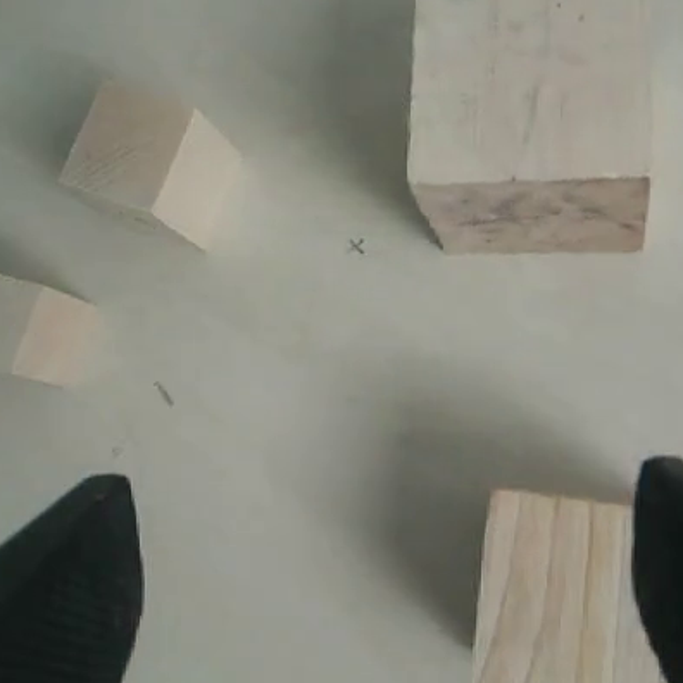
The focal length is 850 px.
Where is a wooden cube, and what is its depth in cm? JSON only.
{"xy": [530, 118], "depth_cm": 27.1}
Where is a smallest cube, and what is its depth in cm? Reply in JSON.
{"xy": [16, 326], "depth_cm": 35.1}
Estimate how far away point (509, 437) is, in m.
0.327
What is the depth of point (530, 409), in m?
0.328
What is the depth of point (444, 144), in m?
0.278
